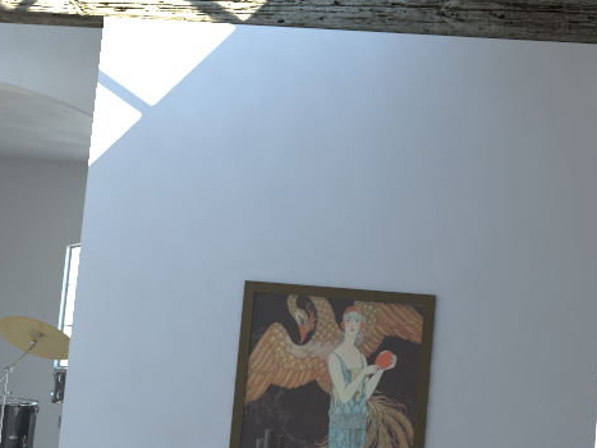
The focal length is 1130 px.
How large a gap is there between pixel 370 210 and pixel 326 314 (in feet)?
1.41

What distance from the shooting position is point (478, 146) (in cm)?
429

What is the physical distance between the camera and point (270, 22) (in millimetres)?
4516

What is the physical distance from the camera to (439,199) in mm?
4298

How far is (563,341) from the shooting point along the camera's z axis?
4.15 m

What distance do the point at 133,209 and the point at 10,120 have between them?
523 cm

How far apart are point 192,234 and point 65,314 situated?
7229 mm

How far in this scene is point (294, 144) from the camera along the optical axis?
4.42m

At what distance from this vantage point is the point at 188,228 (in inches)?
175

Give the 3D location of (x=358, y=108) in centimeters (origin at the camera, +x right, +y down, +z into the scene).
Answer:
(23, -45, 439)

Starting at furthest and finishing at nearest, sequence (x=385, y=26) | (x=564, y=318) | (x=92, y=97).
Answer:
(x=92, y=97) > (x=385, y=26) > (x=564, y=318)

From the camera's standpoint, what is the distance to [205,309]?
441 centimetres

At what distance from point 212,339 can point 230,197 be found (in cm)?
55

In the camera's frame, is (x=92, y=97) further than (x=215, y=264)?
Yes

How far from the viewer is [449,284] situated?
4253 millimetres

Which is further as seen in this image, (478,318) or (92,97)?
(92,97)

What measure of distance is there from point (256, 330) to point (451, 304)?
0.75m

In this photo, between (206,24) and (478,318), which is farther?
(206,24)

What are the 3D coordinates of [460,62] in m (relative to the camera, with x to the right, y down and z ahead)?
(0.63, -0.62, 4.35)

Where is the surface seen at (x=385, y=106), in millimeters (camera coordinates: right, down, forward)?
(337, -452, 4378)

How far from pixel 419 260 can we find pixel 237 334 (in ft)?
2.48

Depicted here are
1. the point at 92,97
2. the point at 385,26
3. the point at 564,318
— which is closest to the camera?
the point at 564,318

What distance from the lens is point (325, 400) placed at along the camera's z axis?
4.28 m
